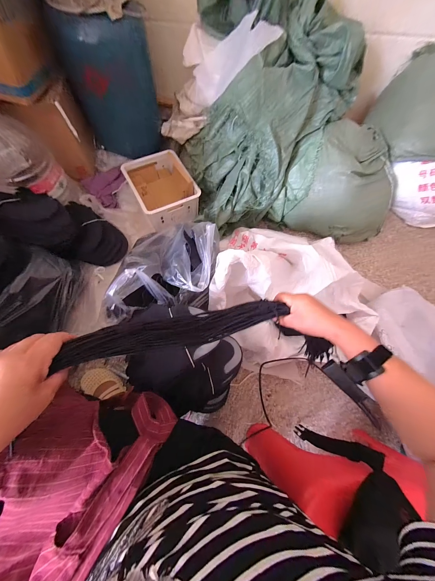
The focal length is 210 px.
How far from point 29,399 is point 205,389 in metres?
0.43

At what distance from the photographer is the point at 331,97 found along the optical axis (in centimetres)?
77.6

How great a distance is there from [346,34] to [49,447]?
4.085 ft

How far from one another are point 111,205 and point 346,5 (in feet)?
6.07

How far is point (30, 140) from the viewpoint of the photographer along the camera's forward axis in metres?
0.77

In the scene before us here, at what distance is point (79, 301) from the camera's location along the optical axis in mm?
797

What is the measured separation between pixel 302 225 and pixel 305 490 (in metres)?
0.89

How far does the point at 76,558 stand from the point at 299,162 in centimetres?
109.2

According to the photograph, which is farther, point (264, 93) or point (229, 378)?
point (264, 93)

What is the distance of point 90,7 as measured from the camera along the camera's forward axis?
62.6 cm

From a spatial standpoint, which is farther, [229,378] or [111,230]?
[111,230]

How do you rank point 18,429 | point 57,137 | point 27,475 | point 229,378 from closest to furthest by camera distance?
point 18,429, point 27,475, point 229,378, point 57,137

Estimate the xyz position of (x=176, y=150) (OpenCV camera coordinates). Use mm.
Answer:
(-198, -681, 1029)

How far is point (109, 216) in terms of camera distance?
2.998ft

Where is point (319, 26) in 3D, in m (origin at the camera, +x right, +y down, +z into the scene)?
(0.334, -0.864, 0.689)

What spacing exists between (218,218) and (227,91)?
41.5cm

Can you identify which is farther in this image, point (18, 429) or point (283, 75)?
point (283, 75)

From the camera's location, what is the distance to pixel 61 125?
814 mm

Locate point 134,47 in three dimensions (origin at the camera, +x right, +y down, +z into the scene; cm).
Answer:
(-29.4, -85.4, 74.1)

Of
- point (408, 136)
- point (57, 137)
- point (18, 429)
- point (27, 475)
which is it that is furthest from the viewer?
point (408, 136)

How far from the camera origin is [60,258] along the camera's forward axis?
0.72m

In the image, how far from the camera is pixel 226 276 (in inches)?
24.39

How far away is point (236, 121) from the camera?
726 mm
